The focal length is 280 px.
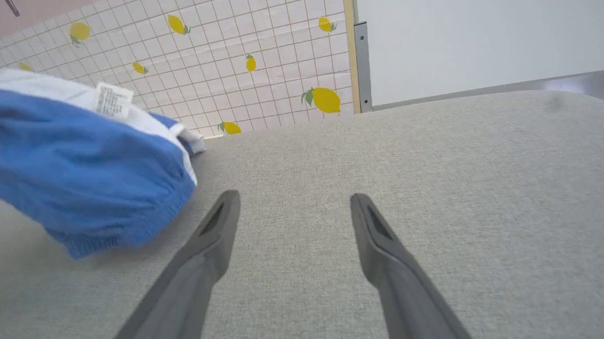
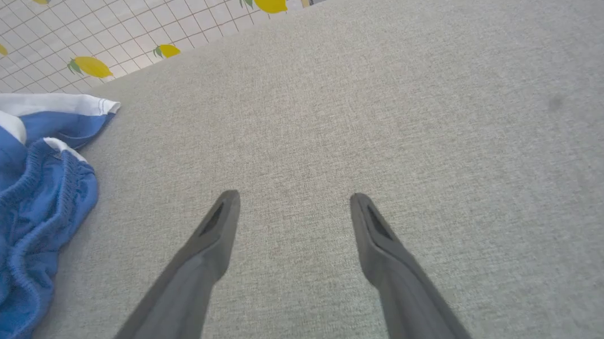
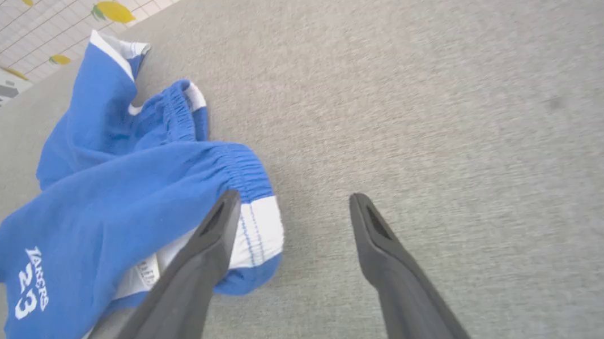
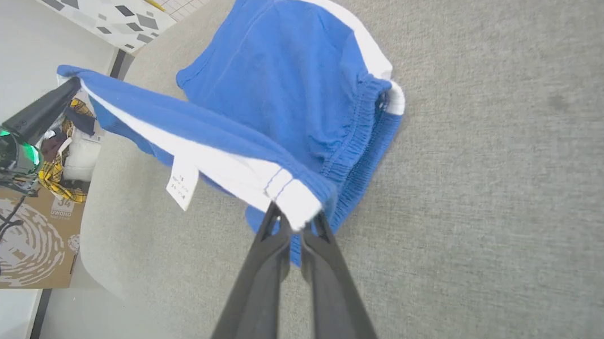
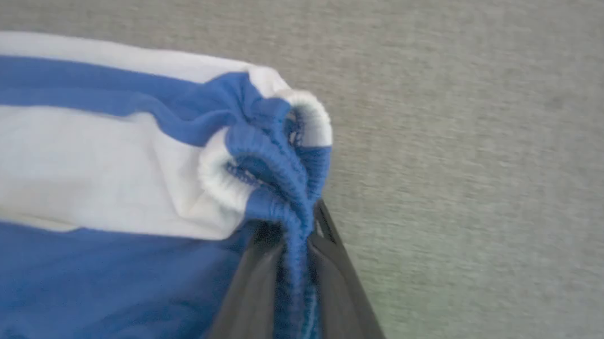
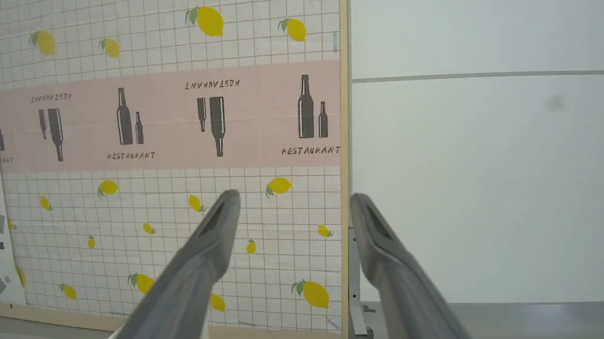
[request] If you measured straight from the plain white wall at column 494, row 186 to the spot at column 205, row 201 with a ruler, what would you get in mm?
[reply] About 946mm, straight-line.
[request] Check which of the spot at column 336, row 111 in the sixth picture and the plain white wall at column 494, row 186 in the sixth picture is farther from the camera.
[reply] I'd go with the plain white wall at column 494, row 186 in the sixth picture.
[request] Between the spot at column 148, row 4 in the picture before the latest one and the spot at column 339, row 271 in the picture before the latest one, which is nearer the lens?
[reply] Looks like the spot at column 339, row 271 in the picture before the latest one.
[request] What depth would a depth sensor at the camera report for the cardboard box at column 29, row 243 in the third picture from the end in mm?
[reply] Around 1273mm.
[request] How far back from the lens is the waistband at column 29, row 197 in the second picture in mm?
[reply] 186mm from the camera.
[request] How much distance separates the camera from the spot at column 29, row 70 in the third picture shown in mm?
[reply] It's 966mm away.
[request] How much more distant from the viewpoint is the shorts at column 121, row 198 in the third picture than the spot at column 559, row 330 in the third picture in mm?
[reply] My estimate is 63mm.
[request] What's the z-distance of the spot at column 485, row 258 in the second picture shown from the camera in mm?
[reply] About 134mm from the camera.
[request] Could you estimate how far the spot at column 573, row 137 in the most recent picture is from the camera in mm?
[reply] Maybe 920mm.
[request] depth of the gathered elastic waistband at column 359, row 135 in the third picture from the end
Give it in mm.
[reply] About 186mm from the camera.
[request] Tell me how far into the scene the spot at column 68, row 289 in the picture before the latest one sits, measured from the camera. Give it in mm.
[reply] Its depth is about 85mm.
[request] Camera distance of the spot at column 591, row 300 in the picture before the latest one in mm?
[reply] 107mm, roughly.
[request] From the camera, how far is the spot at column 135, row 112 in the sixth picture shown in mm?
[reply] Estimated at 862mm.
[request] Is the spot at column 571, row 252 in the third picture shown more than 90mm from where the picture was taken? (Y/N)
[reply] Y
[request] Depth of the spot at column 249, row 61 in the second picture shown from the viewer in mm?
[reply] 279mm, roughly.
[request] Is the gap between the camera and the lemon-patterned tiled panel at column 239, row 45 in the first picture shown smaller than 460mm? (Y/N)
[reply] N
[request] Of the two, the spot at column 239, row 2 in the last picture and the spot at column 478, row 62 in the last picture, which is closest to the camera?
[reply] Should be the spot at column 239, row 2 in the last picture.
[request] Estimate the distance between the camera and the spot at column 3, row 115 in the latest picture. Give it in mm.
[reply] Somewhere near 902mm.
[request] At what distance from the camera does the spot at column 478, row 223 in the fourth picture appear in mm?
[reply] I'd estimate 152mm.
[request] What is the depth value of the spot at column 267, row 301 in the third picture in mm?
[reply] I'd estimate 157mm.
